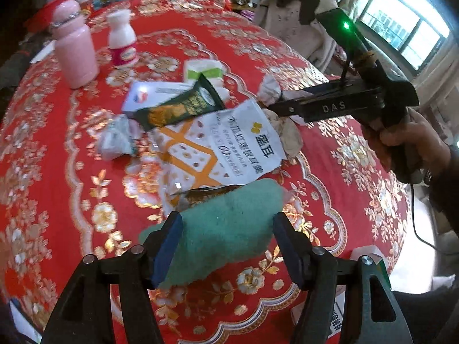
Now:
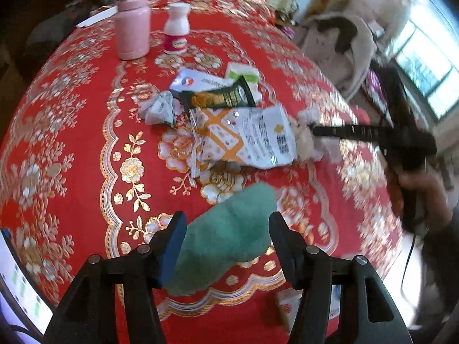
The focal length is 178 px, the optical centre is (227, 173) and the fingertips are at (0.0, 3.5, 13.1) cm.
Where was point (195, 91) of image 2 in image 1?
[151, 107]
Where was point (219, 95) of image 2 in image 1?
[177, 105]
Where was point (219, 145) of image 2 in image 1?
[186, 171]
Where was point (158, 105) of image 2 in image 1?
[109, 138]
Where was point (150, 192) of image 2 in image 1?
[128, 238]
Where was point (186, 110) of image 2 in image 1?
[145, 131]
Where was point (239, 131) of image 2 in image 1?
[209, 143]
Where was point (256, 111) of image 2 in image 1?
[224, 113]
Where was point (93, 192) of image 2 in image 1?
[75, 250]
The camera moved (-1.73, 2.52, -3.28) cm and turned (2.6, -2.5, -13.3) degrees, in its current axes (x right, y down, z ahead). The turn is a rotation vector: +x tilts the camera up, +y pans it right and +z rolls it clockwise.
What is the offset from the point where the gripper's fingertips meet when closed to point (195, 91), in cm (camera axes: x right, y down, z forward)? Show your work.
In image 1: (151, 107)
Lens distortion: too large to triangulate
Depth ≈ 20.2 cm
Right of the camera ≈ -3.9 cm
Down from the camera ≈ -10.1 cm
Offset = (right, down, depth) - fingertips = (-3.9, -10.1, 20.2) - (0.0, 3.5, 13.1) = (-3.9, -13.6, 7.1) cm
Between the fingers? no
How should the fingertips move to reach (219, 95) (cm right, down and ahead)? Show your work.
In image 1: (177, 105)
Lens distortion: too large to triangulate
Depth ≈ 20.0 cm
Right of the camera ≈ -1.0 cm
Down from the camera ≈ -9.4 cm
Offset = (right, down, depth) - fingertips = (-1.0, -9.4, 20.0) - (0.0, 3.5, 13.1) = (-1.0, -12.9, 6.9) cm
Between the fingers? no
